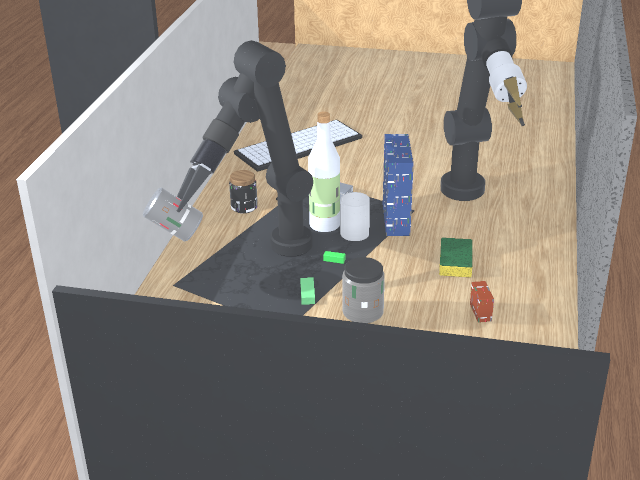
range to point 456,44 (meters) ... 3.33
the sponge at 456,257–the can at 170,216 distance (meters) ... 0.66
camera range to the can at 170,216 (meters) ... 2.02
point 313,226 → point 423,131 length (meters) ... 0.64
